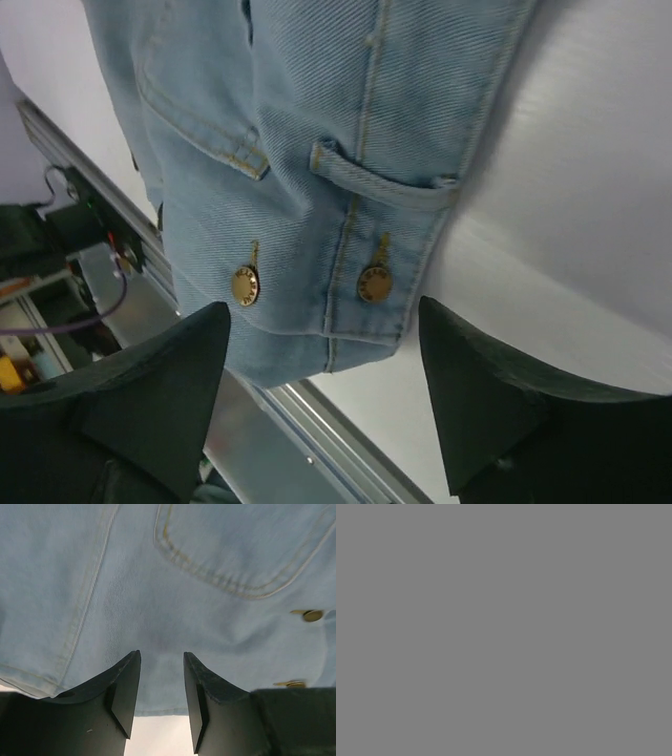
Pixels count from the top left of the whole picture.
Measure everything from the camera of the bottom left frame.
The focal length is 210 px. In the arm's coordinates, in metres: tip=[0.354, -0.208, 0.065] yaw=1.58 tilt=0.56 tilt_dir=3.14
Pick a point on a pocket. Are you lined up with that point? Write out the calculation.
Pocket: pixel (236, 551)
Going straight down, the gripper lands at: (162, 634)
Offset right in the picture: about 0.062 m
Offset up in the picture: about 0.072 m
Picture right, in the arm's axes = (cos(yaw), sin(yaw)) = (cos(1.58), sin(1.58)) = (-0.009, 1.000)
Picture up, in the arm's axes = (-sin(yaw), cos(yaw)) = (-1.000, -0.009)
Move = offset right * picture right + offset up * picture up = 0.062 * (-0.009, 1.000) + 0.072 * (-1.000, -0.009) = (-0.073, 0.061) m
Goal = tip + move = (0.354, -0.208) + (-0.073, 0.061) = (0.281, -0.147) m
Distance to move = sqrt((-0.073)^2 + 0.061^2) = 0.095 m
Lined up (within 0.02 m)? 0.095 >= 0.02, so no
